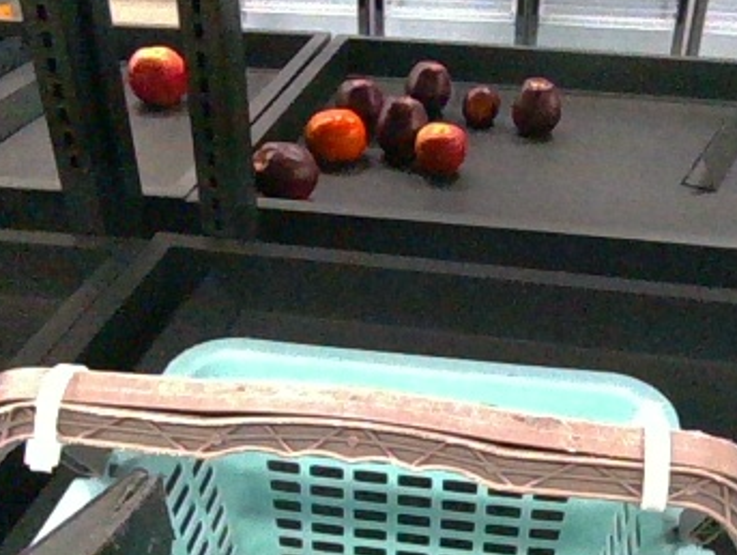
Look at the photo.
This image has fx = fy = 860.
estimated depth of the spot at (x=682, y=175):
126.1cm.
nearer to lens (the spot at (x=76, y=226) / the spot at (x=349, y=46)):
The spot at (x=76, y=226).
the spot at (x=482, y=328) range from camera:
87.0cm.
